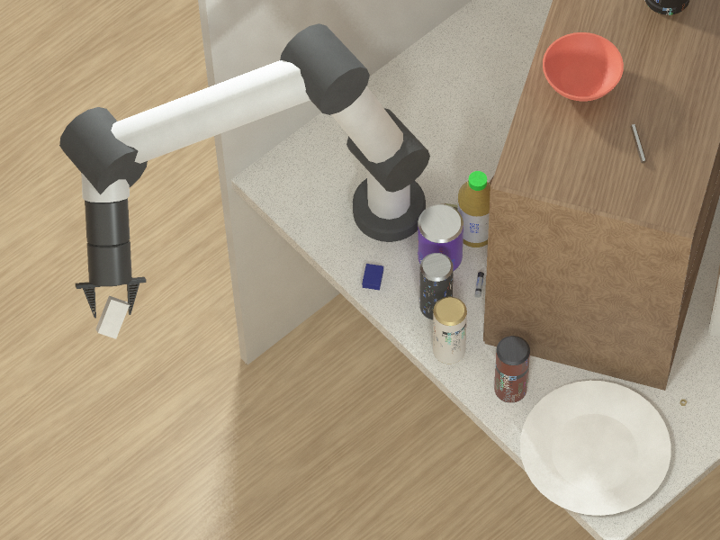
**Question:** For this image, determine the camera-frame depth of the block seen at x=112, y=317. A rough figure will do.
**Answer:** 4.0 meters.

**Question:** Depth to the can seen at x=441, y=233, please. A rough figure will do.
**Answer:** 4.2 meters.

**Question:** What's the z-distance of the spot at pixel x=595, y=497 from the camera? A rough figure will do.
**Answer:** 4.0 meters.

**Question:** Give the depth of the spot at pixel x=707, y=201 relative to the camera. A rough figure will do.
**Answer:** 4.1 meters.

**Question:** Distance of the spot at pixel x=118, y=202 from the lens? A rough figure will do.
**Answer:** 3.9 meters.

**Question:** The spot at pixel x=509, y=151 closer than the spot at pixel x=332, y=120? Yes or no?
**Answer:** Yes.

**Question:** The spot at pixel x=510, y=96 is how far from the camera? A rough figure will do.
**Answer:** 4.4 meters.

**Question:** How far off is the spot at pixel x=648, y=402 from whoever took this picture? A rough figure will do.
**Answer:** 4.1 meters.

